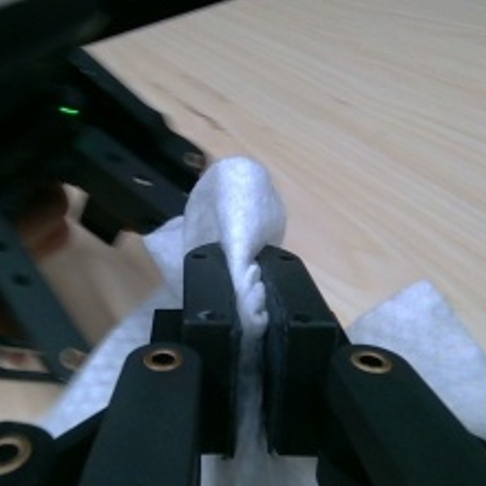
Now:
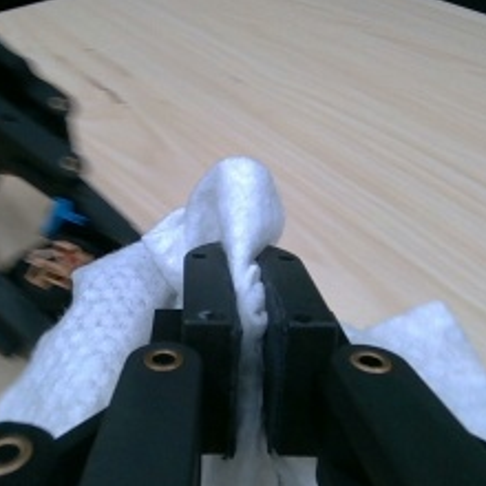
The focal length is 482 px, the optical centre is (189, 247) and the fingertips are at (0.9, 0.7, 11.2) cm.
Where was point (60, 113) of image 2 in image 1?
[195, 171]
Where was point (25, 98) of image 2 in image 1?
[159, 155]
